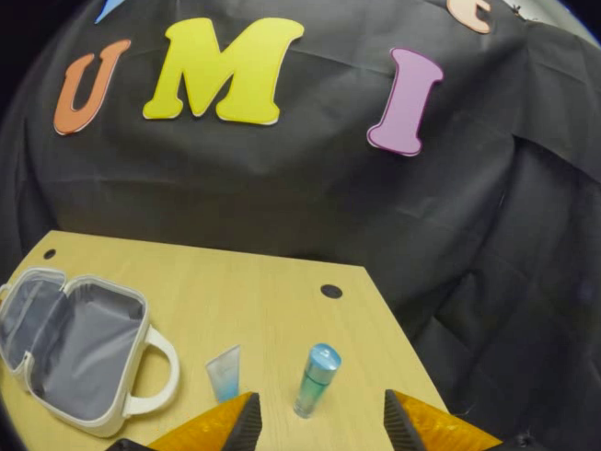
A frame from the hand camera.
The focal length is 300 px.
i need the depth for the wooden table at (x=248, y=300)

Roughly 64.5 cm.

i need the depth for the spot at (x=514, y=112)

Roughly 73.8 cm.

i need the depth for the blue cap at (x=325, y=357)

Roughly 31.1 cm.

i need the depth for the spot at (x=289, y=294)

Roughly 70.3 cm.

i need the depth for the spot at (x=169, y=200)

Roughly 76.0 cm.

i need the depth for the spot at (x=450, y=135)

Roughly 75.6 cm.

